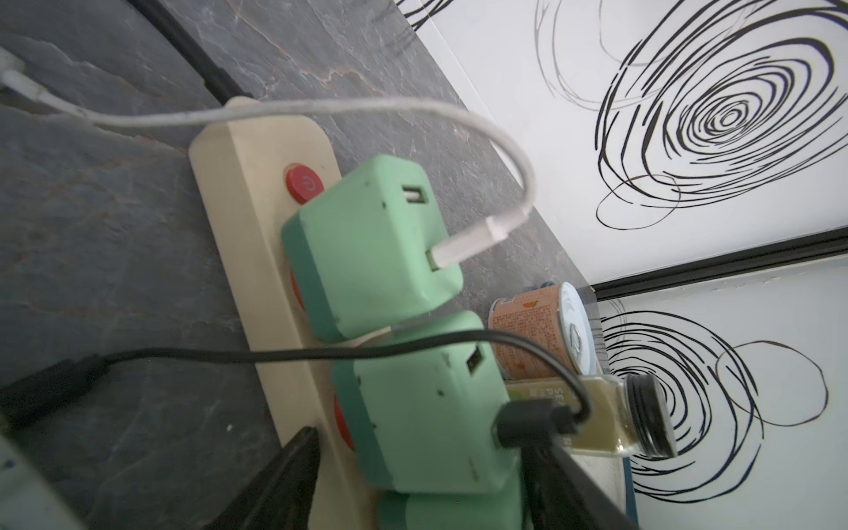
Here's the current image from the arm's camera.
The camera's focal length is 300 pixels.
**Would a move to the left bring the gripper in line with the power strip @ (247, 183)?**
Yep

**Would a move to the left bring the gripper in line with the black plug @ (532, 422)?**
Nope

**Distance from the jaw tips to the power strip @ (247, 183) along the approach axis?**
0.034 m

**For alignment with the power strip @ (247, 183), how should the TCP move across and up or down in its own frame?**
Left by 0.056 m and up by 0.068 m

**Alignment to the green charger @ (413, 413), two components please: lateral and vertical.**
Left by 0.002 m and up by 0.022 m

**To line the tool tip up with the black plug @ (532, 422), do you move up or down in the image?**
Up

